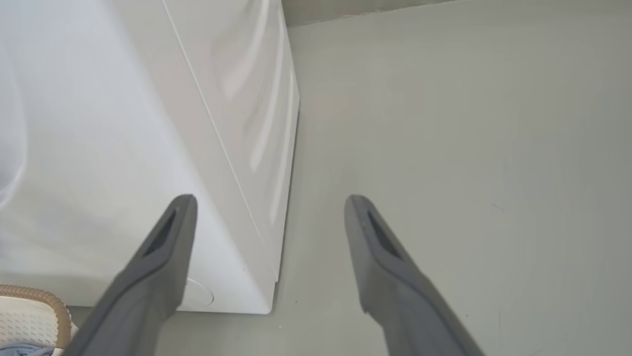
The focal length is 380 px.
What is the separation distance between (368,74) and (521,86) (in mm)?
247

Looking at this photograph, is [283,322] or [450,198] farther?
[450,198]

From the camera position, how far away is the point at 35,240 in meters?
0.325

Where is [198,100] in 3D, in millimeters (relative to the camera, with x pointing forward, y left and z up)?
(246, 80, 53)

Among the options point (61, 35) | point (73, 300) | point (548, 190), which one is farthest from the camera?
point (548, 190)

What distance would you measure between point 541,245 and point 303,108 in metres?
0.399

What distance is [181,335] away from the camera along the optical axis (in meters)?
0.435

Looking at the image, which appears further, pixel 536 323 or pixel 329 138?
pixel 329 138

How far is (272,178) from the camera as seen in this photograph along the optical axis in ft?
1.451

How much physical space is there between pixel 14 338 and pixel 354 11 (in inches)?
34.11

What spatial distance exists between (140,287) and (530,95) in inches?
26.51

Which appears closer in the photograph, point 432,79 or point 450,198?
point 450,198

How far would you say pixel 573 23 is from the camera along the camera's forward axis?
72.9 centimetres

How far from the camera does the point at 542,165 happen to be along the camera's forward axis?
52.9cm

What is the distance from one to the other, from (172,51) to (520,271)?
41.5 centimetres

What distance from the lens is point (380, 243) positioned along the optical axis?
3.50 inches

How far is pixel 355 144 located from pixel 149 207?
0.388 m

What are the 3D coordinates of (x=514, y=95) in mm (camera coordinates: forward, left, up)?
(624, -307, 130)

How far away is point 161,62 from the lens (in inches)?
7.85

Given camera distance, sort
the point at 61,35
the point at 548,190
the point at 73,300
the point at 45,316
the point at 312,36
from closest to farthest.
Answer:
the point at 61,35, the point at 45,316, the point at 73,300, the point at 548,190, the point at 312,36

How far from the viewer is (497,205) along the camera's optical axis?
1.630 feet

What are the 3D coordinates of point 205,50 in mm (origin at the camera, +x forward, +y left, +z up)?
(258, 79, 92)

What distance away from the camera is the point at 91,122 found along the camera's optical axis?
0.671 ft
